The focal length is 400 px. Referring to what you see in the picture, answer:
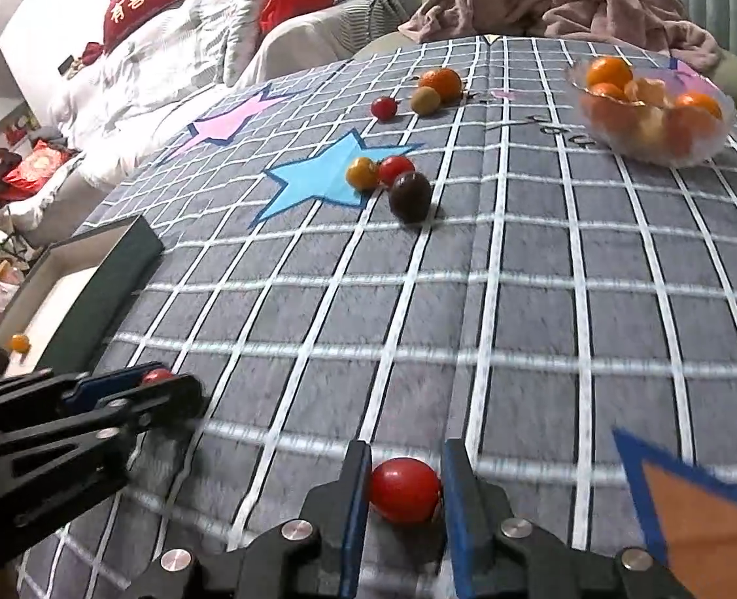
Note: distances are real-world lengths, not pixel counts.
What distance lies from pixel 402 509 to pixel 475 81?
0.398 meters

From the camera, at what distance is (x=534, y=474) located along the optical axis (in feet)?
0.368

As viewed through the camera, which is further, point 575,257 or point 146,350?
point 146,350

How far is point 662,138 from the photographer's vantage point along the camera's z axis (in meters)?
0.185

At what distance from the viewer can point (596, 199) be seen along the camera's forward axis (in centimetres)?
19.4

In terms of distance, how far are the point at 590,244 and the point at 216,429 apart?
193 mm

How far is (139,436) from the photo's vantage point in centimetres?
17.2

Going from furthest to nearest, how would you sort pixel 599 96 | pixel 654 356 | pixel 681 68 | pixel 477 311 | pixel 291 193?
1. pixel 681 68
2. pixel 291 193
3. pixel 599 96
4. pixel 477 311
5. pixel 654 356

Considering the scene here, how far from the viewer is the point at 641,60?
358 millimetres

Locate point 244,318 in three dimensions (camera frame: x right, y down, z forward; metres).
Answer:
(-0.065, 0.009, 0.204)

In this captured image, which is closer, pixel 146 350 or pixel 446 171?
pixel 146 350

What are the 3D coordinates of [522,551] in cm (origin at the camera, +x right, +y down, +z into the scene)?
(3.0, 4.9, 6.3)

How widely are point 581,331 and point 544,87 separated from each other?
296mm

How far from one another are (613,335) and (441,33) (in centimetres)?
86.0

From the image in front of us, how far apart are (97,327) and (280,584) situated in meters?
0.258

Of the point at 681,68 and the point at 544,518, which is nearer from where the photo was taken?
the point at 544,518

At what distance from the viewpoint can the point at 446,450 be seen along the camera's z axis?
0.110 meters

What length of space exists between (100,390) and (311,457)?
0.347 ft

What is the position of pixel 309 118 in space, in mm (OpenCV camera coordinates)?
(-65, -196, 399)

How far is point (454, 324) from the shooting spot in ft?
0.534

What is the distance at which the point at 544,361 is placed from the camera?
0.456ft

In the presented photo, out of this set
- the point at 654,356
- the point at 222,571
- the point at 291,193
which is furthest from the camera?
the point at 291,193

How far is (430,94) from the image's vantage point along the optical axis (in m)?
0.310
